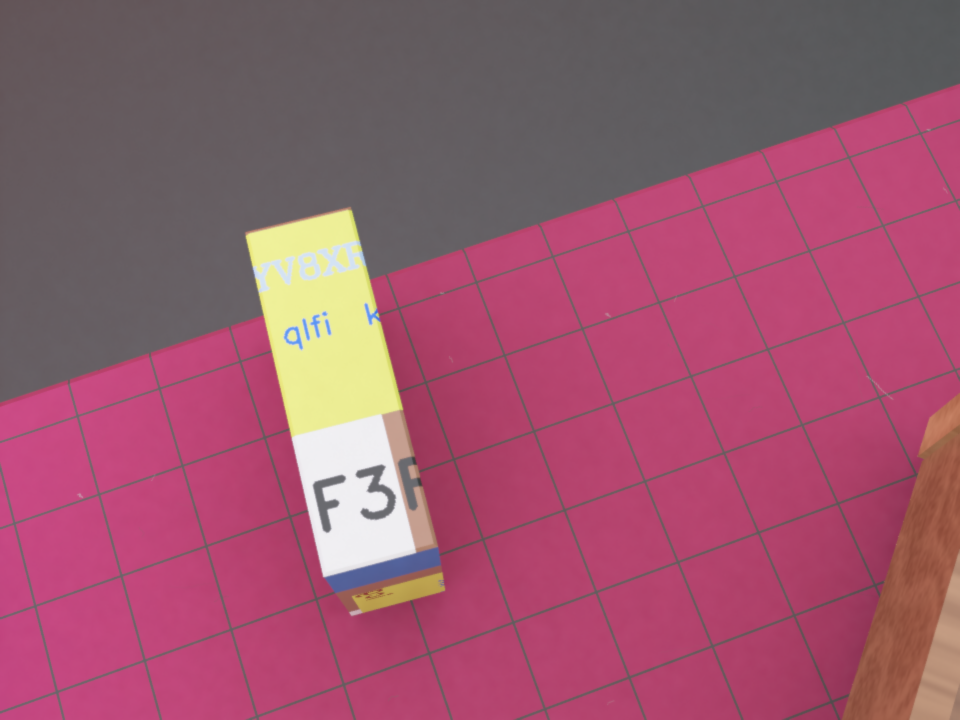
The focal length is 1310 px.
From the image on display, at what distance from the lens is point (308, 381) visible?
308mm

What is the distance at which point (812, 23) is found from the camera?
149.9 cm

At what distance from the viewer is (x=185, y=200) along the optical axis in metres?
1.43

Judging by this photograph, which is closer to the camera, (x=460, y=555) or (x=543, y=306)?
(x=460, y=555)

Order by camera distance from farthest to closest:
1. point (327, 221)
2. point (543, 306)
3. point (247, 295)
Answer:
point (247, 295), point (543, 306), point (327, 221)

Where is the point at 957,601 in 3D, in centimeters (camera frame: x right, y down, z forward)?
(10.6, 5.4, 29.1)

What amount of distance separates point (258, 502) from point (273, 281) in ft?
0.27

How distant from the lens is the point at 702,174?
0.40 meters

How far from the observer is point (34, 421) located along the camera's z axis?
377 millimetres

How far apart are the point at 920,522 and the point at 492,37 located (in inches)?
48.43

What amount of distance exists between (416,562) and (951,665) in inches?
4.80

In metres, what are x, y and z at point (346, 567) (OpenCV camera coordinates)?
(-0.030, 0.047, 0.294)

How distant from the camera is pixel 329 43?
4.888 feet

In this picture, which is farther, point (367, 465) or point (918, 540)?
point (918, 540)

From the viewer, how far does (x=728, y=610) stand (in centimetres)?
36.1

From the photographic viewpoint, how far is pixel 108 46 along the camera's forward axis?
1.49 metres

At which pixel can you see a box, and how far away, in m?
(345, 413), 0.305 m

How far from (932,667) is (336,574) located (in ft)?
0.44
